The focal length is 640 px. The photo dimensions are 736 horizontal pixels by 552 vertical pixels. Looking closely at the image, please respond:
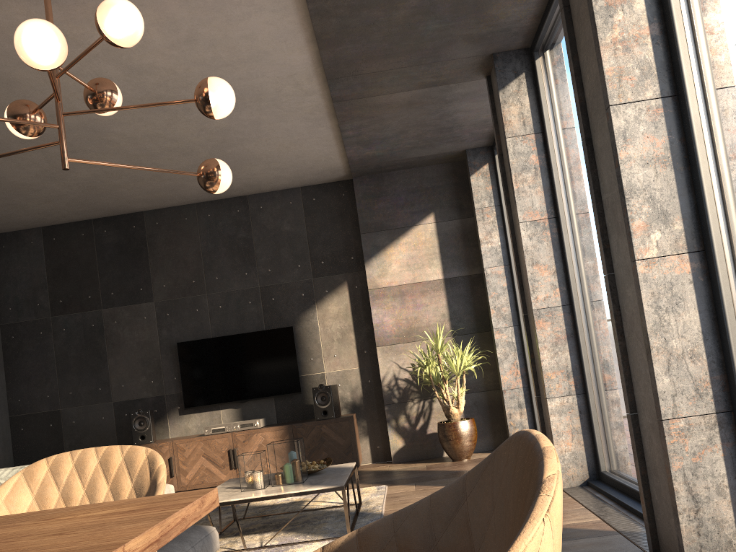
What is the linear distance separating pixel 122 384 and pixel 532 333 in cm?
454

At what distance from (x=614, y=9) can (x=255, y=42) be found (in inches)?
90.5

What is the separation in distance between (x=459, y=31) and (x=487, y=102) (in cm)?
125

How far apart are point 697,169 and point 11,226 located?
271 inches

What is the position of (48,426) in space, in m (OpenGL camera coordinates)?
(-3.47, -1.64, -6.81)

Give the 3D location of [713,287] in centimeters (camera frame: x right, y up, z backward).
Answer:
(128, -4, -236)

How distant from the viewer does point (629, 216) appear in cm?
243

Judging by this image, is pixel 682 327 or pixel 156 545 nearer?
pixel 156 545

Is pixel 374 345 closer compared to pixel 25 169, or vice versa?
pixel 25 169

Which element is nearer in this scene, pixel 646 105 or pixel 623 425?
pixel 646 105

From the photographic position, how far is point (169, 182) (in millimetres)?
6356

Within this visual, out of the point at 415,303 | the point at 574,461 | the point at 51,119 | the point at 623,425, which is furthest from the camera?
the point at 415,303

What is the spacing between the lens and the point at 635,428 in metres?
2.63

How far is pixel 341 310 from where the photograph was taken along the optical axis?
6.82m

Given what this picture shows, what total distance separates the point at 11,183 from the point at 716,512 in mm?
5937

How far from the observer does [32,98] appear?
438 cm

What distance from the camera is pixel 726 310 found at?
90.6 inches

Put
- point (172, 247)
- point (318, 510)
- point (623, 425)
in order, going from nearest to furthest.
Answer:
point (623, 425) < point (318, 510) < point (172, 247)

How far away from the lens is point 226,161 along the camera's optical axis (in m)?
6.02

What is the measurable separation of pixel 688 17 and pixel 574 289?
6.85 ft

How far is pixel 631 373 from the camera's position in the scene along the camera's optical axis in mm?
2663

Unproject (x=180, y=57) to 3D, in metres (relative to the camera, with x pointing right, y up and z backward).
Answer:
(-1.18, 1.37, -4.15)

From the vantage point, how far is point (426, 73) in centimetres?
474
